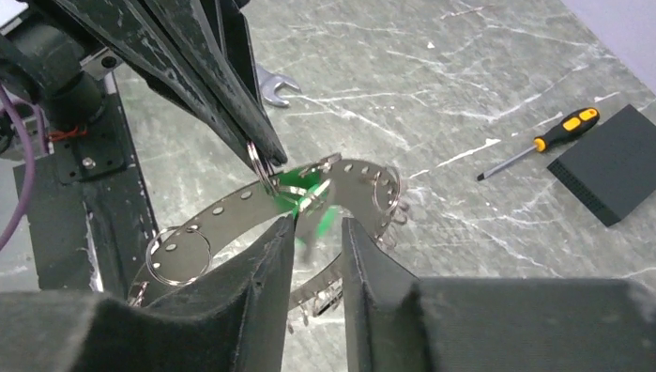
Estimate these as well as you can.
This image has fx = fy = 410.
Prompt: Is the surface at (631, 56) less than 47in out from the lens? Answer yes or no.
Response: Yes

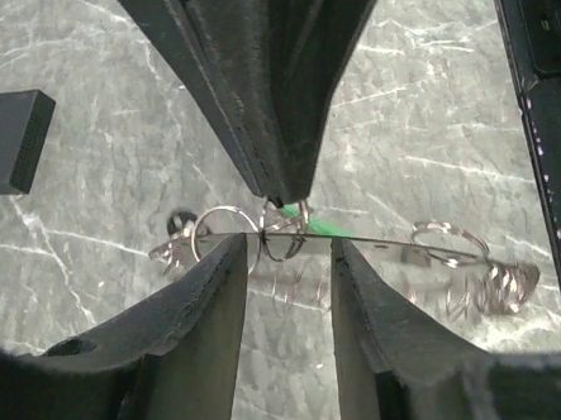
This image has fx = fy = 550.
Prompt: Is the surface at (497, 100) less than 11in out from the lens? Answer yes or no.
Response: No

